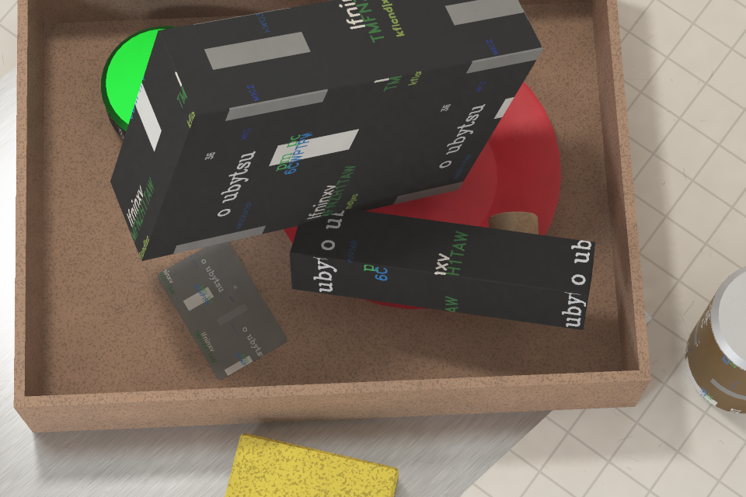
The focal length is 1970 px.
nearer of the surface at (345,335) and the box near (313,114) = box near (313,114)
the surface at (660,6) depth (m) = 1.40
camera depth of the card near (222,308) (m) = 1.32
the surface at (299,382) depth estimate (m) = 1.31
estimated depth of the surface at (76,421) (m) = 1.27
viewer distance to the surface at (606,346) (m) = 1.32
